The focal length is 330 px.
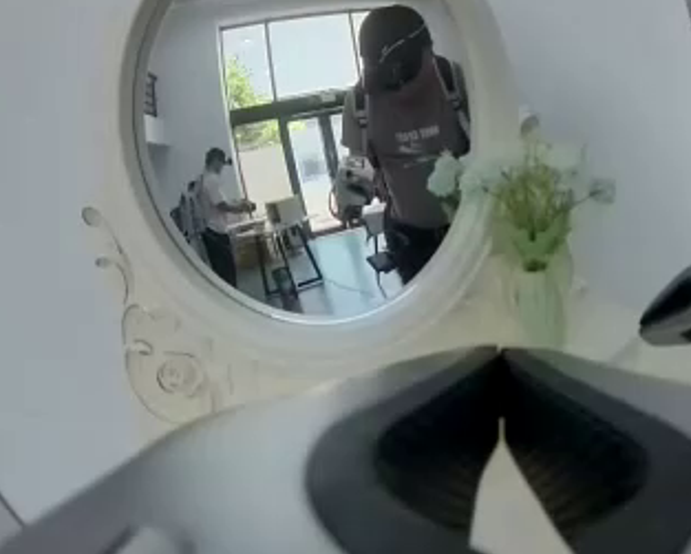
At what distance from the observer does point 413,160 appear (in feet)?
1.431

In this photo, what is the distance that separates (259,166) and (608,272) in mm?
628

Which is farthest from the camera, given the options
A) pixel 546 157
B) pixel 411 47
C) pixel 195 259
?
pixel 195 259

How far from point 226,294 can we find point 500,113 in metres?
0.448

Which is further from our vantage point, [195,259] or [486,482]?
[195,259]

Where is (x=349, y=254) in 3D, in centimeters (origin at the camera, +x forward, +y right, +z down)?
(48.7, 0.6, -3.0)

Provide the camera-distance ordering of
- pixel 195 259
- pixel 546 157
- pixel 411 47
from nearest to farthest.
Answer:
pixel 546 157 → pixel 411 47 → pixel 195 259

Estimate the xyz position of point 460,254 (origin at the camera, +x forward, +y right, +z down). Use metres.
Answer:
(0.436, 0.151, -0.026)

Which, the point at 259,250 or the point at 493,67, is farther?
the point at 259,250

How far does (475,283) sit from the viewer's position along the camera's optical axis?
44.9cm

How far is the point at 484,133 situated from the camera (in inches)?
15.02

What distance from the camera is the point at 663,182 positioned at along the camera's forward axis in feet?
1.515

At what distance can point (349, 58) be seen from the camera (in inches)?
15.89

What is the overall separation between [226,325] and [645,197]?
0.766 metres

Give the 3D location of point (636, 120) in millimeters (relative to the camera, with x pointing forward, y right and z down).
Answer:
(421, 550, -289)

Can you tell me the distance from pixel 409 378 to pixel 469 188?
362 mm

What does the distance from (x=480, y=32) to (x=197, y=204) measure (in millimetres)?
448

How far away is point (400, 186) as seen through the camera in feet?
1.482

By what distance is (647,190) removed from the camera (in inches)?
18.28

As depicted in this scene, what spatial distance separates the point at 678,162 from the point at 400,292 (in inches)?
27.31

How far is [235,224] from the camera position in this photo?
0.470 meters

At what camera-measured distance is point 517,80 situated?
15.60 inches

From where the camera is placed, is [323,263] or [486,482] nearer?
[486,482]
